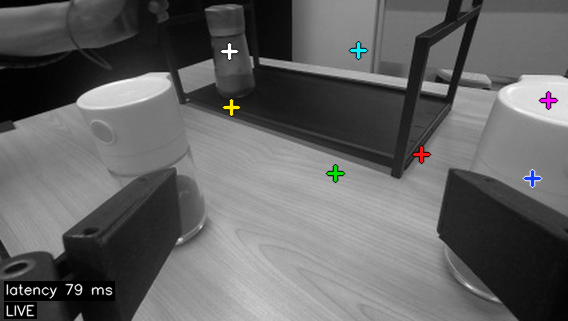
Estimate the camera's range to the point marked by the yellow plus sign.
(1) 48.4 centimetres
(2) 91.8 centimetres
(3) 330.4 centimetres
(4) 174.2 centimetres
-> (1)
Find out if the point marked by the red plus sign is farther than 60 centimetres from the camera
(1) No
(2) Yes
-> (1)
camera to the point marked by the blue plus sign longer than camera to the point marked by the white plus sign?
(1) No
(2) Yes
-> (1)
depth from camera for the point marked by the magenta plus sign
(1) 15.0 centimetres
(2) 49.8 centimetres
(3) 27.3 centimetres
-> (1)
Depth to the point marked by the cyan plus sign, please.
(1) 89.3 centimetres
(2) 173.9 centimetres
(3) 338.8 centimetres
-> (2)
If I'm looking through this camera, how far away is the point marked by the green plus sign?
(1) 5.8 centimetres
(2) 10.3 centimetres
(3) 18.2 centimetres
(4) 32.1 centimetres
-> (4)
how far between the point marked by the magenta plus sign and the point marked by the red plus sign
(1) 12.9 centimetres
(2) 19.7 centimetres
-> (2)
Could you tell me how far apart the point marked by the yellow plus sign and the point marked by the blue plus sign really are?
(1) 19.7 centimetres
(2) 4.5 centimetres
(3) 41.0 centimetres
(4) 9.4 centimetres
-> (3)
